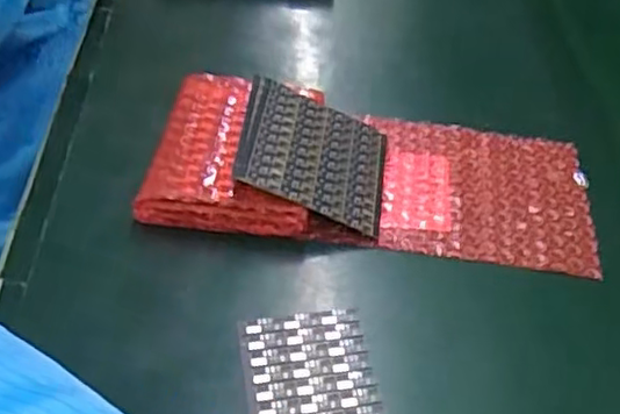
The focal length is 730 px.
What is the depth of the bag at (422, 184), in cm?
45.5
